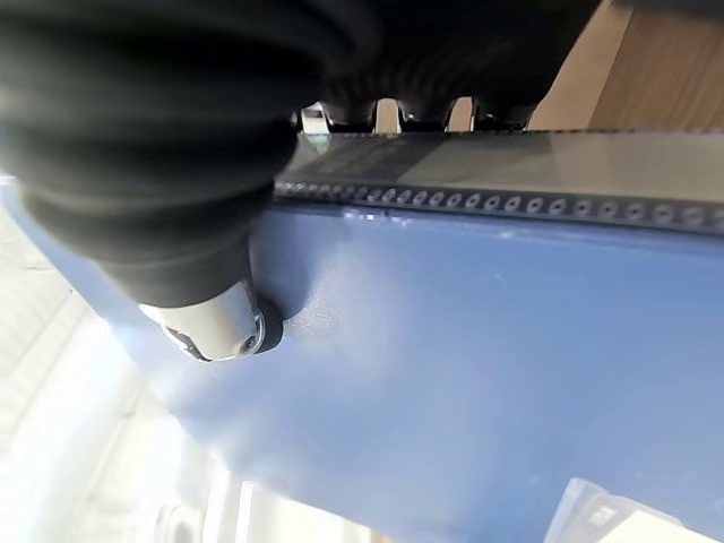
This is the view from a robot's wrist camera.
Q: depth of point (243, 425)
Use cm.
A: Approx. 18.1 cm.
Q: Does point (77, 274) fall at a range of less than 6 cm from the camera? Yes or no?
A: No.
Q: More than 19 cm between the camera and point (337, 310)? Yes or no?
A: No.
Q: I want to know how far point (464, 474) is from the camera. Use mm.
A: Approx. 143 mm.
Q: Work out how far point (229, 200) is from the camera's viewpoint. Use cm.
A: Approx. 6.7 cm.
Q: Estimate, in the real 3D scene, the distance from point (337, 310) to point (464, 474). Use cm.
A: Approx. 9.0 cm.
